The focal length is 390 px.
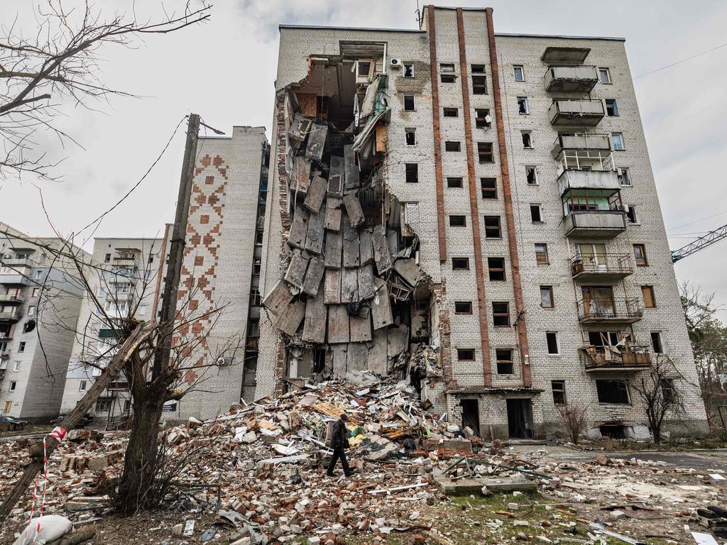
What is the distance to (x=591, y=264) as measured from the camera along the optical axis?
22.1m

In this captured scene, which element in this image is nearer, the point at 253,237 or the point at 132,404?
the point at 132,404

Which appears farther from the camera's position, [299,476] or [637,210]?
[637,210]

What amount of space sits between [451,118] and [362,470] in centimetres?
2118

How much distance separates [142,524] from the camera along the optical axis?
19.8 feet

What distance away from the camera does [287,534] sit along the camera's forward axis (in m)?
6.15

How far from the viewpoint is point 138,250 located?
37219 millimetres

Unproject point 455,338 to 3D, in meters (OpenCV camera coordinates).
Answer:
(4.80, 3.47, 20.56)

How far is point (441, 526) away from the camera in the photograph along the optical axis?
6.45 metres

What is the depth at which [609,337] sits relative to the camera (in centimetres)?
2125

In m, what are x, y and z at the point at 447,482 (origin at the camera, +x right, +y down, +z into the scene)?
(1.83, 4.56, 8.56)

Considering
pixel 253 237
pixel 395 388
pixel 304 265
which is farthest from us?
pixel 253 237

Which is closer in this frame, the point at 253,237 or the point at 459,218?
the point at 459,218

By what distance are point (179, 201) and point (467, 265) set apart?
17.1 meters

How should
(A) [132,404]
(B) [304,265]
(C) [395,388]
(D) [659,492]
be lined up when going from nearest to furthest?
1. (A) [132,404]
2. (D) [659,492]
3. (C) [395,388]
4. (B) [304,265]

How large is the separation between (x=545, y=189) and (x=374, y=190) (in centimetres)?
1043

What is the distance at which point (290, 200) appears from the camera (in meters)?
24.3

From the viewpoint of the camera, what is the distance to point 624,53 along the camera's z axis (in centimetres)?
2647

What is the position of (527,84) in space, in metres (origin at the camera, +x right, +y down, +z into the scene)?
(10.62, -12.13, 25.42)

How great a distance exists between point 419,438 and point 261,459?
6116mm

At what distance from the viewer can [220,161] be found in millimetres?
30422

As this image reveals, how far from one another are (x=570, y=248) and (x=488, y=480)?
17.8 m

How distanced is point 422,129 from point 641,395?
1890cm
